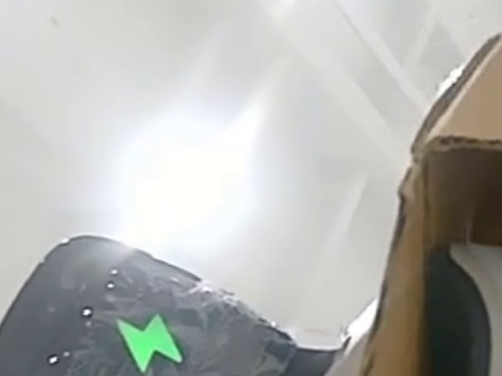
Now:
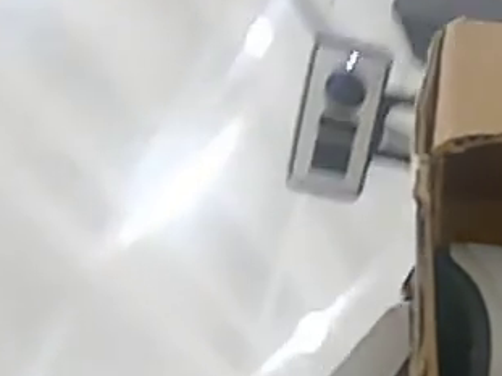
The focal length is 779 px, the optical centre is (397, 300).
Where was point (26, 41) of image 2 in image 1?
out of view
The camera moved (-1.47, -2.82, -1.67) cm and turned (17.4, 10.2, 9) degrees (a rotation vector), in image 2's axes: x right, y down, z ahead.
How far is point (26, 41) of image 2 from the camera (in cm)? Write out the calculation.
Match in image 1: out of view, so can't triangulate
Depth ~ 429.6 cm
